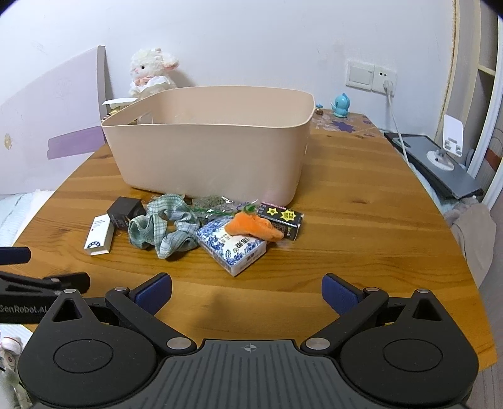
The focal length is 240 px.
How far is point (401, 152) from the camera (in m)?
0.559
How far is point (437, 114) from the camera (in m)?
0.578
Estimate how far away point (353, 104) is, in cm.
63.3
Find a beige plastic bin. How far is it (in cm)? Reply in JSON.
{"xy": [210, 157], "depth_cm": 25.1}
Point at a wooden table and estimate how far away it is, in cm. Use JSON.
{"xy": [361, 220], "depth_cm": 28.9}
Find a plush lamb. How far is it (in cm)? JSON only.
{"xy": [151, 72], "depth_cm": 51.9}
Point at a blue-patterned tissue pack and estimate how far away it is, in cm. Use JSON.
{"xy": [234, 247], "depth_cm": 23.2}
